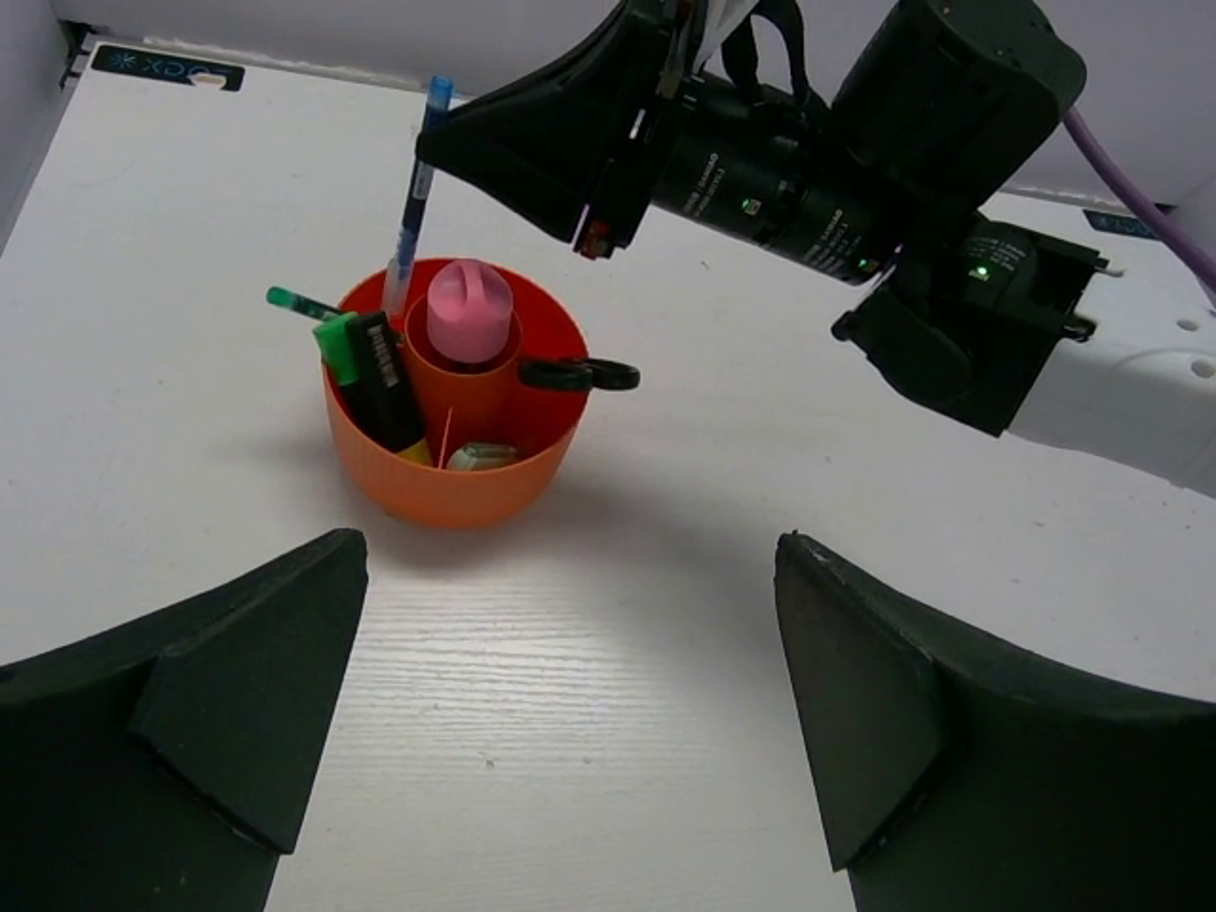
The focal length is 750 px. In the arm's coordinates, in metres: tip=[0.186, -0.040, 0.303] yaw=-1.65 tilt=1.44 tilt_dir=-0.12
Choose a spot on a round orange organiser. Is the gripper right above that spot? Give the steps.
Round orange organiser: pixel (483, 407)
Going straight down, the gripper lands at: (442, 777)
Gap right in the picture ≈ -0.004 m
Gap up in the picture ≈ 0.175 m
Picture right, in the arm's axes = (cos(yaw), sin(yaw)) = (cos(-1.65), sin(-1.65)) = (-0.079, -0.997)
Picture up, in the arm's axes = (-sin(yaw), cos(yaw)) = (0.997, -0.079)
Move = gap right × picture right + gap up × picture up = -0.004 × (-0.079, -0.997) + 0.175 × (0.997, -0.079) = (0.175, -0.010) m
Target = tip + move = (0.186, -0.040) + (0.175, -0.010) = (0.361, -0.050) m
Distance to move = √(0.175² + (-0.010)²) = 0.175 m
Lined up (within 0.02 m)? 0.175 ≥ 0.02, so no
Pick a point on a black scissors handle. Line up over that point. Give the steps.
Black scissors handle: pixel (572, 375)
Going straight down, the gripper lands at: (442, 777)
Gap right in the picture ≈ 0.036 m
Gap up in the picture ≈ 0.175 m
Picture right, in the arm's axes = (cos(yaw), sin(yaw)) = (cos(-1.65), sin(-1.65)) = (-0.079, -0.997)
Picture up, in the arm's axes = (-sin(yaw), cos(yaw)) = (0.997, -0.079)
Move = gap right × picture right + gap up × picture up = 0.036 × (-0.079, -0.997) + 0.175 × (0.997, -0.079) = (0.172, -0.050) m
Target = tip + move = (0.186, -0.040) + (0.172, -0.050) = (0.358, -0.090) m
Distance to move = √(0.172² + (-0.050)²) = 0.179 m
Lined up already (within 0.02 m)? 0.179 ≥ 0.02, so no
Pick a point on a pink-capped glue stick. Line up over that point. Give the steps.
Pink-capped glue stick: pixel (470, 303)
Going straight down, the gripper lands at: (442, 777)
Gap right in the picture ≈ -0.020 m, ignoring height (the point only appears right of the landing spot because of the viewpoint)
Gap up in the picture ≈ 0.192 m
Picture right, in the arm's axes = (cos(yaw), sin(yaw)) = (cos(-1.65), sin(-1.65)) = (-0.079, -0.997)
Picture up, in the arm's axes = (-sin(yaw), cos(yaw)) = (0.997, -0.079)
Move = gap right × picture right + gap up × picture up = -0.020 × (-0.079, -0.997) + 0.192 × (0.997, -0.079) = (0.193, 0.005) m
Target = tip + move = (0.186, -0.040) + (0.193, 0.005) = (0.379, -0.035) m
Distance to move = √(0.193² + 0.005²) = 0.193 m
Lined up already (within 0.02 m)? 0.193 ≥ 0.02, so no
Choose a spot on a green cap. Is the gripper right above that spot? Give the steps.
Green cap: pixel (331, 333)
Going straight down, the gripper lands at: (442, 777)
Gap right in the picture ≈ -0.088 m
Gap up in the picture ≈ 0.196 m
Picture right, in the arm's axes = (cos(yaw), sin(yaw)) = (cos(-1.65), sin(-1.65)) = (-0.079, -0.997)
Picture up, in the arm's axes = (-sin(yaw), cos(yaw)) = (0.997, -0.079)
Move = gap right × picture right + gap up × picture up = -0.088 × (-0.079, -0.997) + 0.196 × (0.997, -0.079) = (0.202, 0.072) m
Target = tip + move = (0.186, -0.040) + (0.202, 0.072) = (0.388, 0.032) m
Distance to move = √(0.202² + 0.072²) = 0.214 m
Lined up (within 0.02 m)? 0.214 ≥ 0.02, so no
